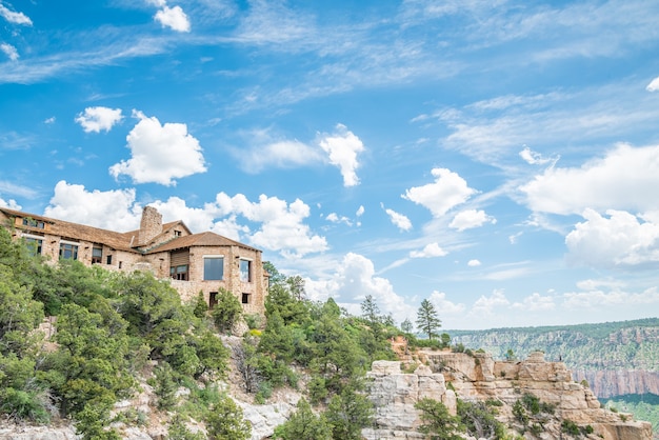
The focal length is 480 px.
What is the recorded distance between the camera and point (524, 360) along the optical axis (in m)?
51.8

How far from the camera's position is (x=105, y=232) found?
38.9 metres

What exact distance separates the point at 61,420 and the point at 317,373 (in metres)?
17.8

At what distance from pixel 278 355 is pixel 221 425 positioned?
9705 millimetres

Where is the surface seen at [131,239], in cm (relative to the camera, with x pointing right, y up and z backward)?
(-1635, -160, -3988)

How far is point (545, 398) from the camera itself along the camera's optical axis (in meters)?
48.9

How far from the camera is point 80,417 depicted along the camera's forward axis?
17312mm

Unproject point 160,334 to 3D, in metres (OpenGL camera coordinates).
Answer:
(-8.94, -6.04, -25.61)

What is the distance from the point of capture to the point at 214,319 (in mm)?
33344

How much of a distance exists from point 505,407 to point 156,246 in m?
36.6

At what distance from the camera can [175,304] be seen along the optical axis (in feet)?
88.1

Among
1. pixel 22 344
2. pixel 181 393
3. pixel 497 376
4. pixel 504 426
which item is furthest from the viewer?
pixel 497 376

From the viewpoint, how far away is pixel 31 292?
2283 centimetres

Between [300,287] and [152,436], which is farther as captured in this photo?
[300,287]

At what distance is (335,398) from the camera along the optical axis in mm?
27734

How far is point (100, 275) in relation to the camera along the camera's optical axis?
29.6 m

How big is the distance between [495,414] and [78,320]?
37352mm

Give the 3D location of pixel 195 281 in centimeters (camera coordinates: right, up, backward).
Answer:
(-984, -451, -3547)

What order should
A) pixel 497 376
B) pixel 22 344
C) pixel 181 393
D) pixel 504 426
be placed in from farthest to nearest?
pixel 497 376, pixel 504 426, pixel 181 393, pixel 22 344

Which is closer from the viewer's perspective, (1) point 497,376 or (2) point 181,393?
(2) point 181,393

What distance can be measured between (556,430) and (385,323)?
20.3 metres

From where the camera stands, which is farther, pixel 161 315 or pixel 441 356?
pixel 441 356

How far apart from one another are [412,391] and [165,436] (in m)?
18.6
